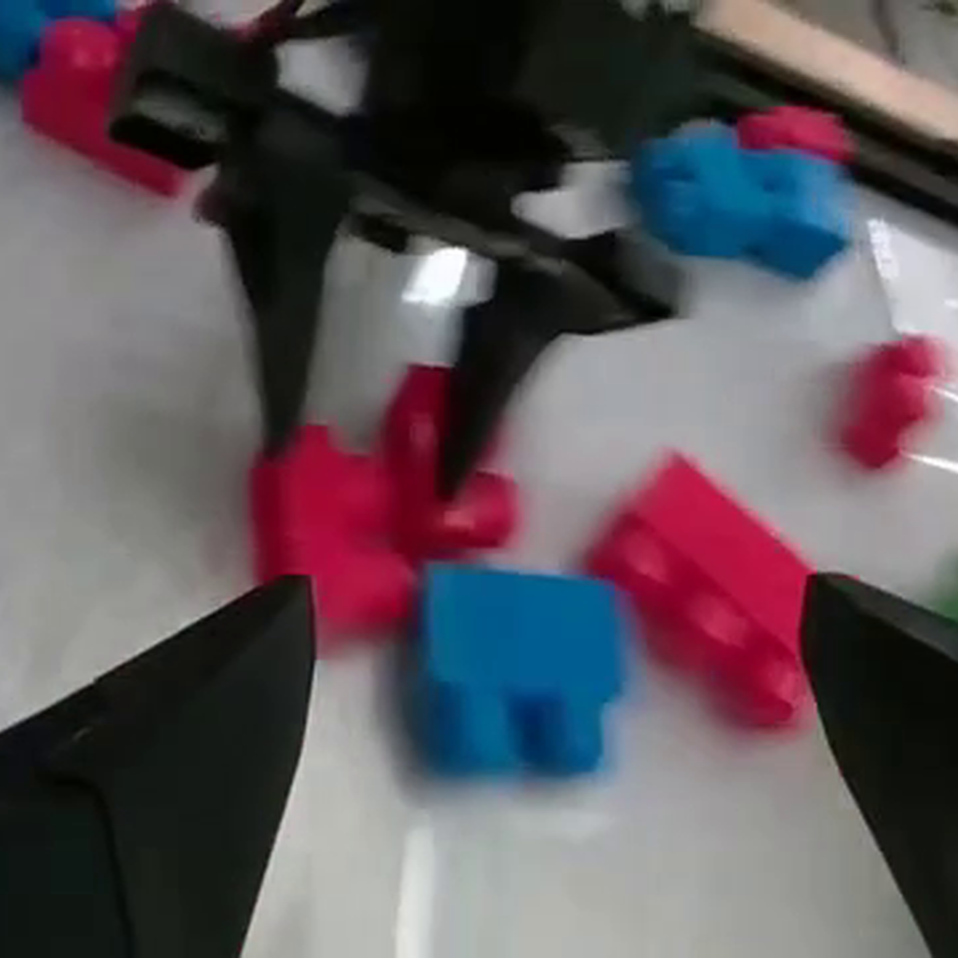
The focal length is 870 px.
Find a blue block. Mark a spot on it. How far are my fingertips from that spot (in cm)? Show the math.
Where the fingertips would meet: pixel (560, 627), depth: about 10.9 cm
Blue block: pixel (520, 642), depth: about 26.3 cm
Forward = object depth - fingertip depth = 26.3 - 10.9 = 15.4 cm
Right of the fingertips: about 0.3 cm
Down from the fingertips: about 3.1 cm
Distance = sqrt(forward^2 + right^2 + down^2) = sqrt(15.4^2 + 0.3^2 + 3.1^2) = 15.7 cm
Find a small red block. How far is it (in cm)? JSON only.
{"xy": [791, 129], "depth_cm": 47.8}
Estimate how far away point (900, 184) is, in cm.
54.5
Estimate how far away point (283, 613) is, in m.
0.093
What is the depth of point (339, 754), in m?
0.255
